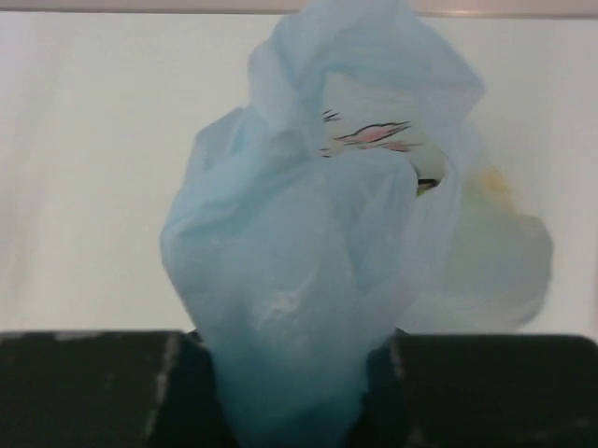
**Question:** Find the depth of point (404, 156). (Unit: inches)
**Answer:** 13.7 inches

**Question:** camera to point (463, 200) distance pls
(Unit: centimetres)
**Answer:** 35.3 centimetres

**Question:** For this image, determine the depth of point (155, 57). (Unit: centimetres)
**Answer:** 46.0 centimetres

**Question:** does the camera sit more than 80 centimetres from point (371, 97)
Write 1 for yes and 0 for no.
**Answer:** 0

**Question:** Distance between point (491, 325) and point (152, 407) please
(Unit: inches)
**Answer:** 14.7 inches

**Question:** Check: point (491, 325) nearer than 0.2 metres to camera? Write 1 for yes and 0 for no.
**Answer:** 0

